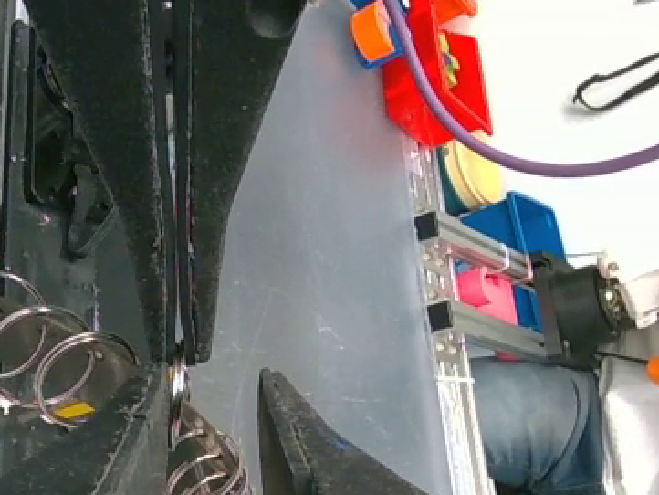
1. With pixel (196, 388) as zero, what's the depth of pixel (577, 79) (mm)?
Roughly 2003mm farther from the camera.
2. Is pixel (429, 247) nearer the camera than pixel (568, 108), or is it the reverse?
I'd say pixel (429, 247).
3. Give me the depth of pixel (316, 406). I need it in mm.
Estimated at 602mm.
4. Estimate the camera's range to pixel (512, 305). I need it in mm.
996mm.
